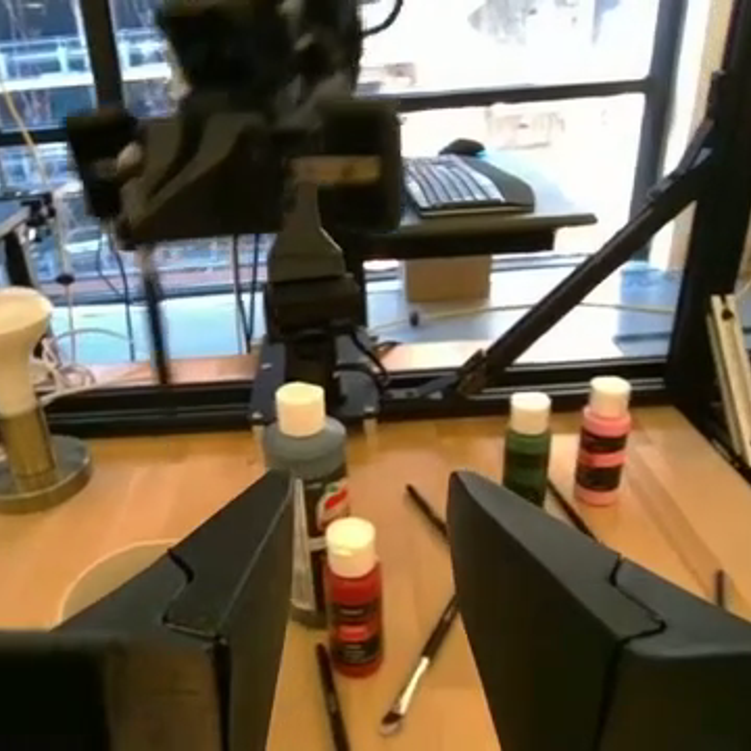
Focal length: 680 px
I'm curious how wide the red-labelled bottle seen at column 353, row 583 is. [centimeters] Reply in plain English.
Looks like 3 cm.
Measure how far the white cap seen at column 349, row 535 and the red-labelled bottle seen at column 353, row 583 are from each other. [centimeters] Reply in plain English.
Around 3 cm, point to point.
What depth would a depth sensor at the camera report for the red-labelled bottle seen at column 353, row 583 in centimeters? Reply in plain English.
It's 37 cm away.
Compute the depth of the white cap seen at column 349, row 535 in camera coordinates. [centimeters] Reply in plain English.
I'd estimate 37 cm.
